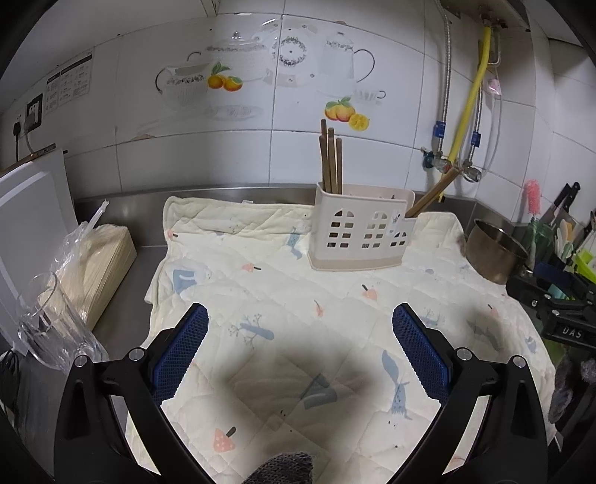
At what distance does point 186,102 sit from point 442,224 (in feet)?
2.214

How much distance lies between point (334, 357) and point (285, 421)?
10.2 cm

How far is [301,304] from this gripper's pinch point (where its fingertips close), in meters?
0.206

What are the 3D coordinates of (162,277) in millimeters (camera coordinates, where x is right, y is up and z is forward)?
(-216, -57, 309)

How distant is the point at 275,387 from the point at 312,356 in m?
0.062

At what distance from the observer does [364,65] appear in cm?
35.1

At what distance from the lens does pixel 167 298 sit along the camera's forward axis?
0.290 metres

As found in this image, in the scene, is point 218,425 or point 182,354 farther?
point 218,425

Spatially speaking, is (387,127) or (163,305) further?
(387,127)

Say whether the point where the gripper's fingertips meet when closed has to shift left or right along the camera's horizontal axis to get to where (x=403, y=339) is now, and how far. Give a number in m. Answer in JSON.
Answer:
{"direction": "right", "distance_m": 0.050}

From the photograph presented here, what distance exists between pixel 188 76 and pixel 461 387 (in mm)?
498

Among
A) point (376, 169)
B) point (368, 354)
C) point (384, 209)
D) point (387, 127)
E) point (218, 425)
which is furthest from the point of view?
point (376, 169)

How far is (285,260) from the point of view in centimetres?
41.7

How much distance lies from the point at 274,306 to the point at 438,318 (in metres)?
0.262

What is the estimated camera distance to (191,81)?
0.309m

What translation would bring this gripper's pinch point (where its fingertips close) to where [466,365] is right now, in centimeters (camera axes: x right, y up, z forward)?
(5.9, -0.9, -7.5)

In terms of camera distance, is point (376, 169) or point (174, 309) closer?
point (174, 309)

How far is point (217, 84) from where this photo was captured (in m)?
0.325

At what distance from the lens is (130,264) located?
36.1 cm

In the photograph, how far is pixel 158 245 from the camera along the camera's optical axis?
0.426 m

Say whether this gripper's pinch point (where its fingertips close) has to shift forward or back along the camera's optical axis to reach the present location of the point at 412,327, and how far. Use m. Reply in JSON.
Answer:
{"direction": "back", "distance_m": 0.043}

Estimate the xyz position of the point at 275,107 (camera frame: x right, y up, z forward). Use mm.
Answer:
(-46, 247, 374)

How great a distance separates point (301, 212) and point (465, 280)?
1.262 feet

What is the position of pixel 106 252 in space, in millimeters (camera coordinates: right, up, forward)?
(-339, -20, 296)

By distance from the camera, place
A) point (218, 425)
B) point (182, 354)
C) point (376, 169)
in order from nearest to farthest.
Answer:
point (182, 354) < point (218, 425) < point (376, 169)

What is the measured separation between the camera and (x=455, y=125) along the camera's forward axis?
44.7 centimetres

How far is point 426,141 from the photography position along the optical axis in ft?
1.519
